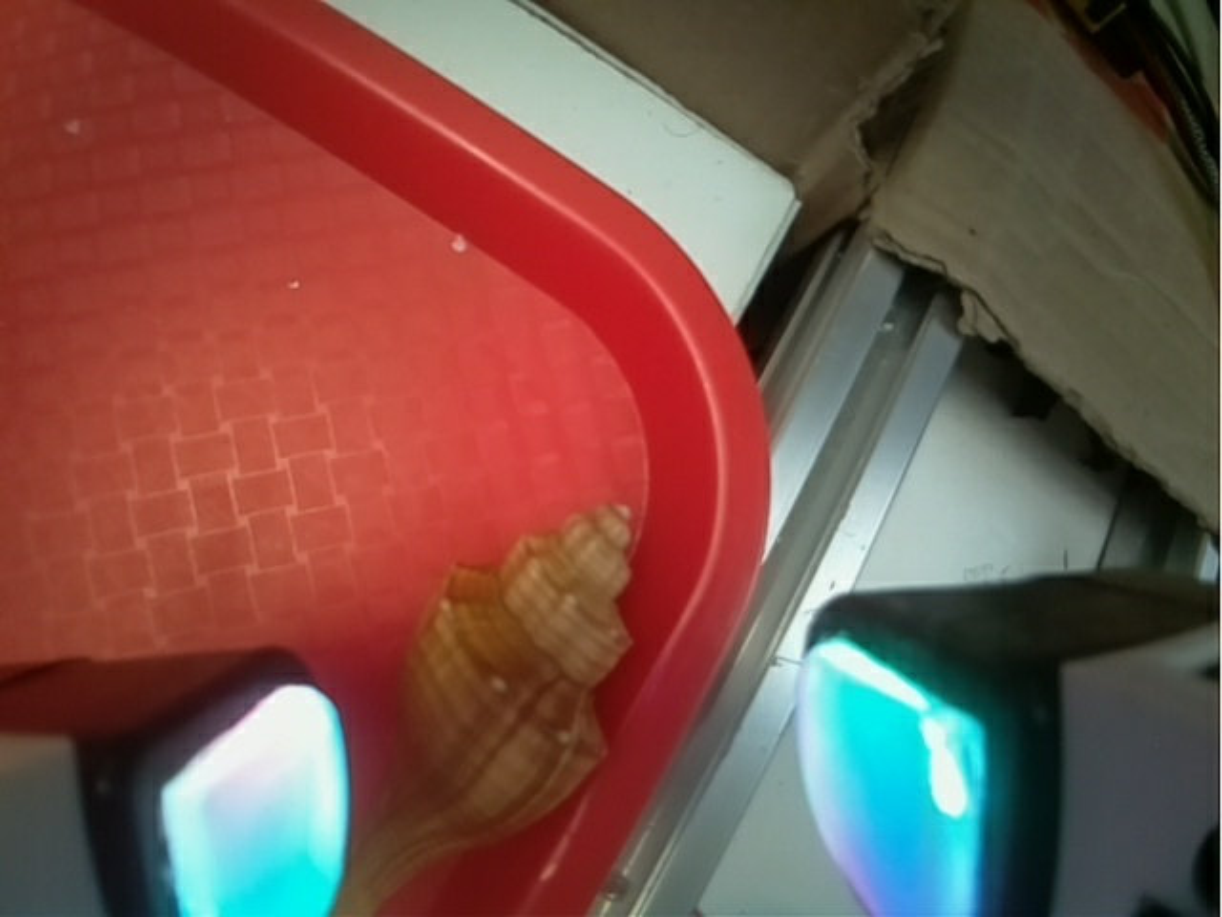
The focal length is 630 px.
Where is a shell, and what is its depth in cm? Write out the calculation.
Pixel: (524, 635)
Edge pixels: (401, 688), (603, 745)
Span in the image = sqrt((603 - 401)^2 + (745 - 688)^2) = 210 px
Actual span: about 2.9 cm
Distance from the camera = focal length * actual span / span in the image = 630 * 2.9 / 210 = 8.7 cm
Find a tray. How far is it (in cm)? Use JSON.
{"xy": [337, 339], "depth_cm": 11.0}
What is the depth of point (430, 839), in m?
0.087
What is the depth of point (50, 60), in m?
0.105
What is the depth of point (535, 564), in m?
0.089
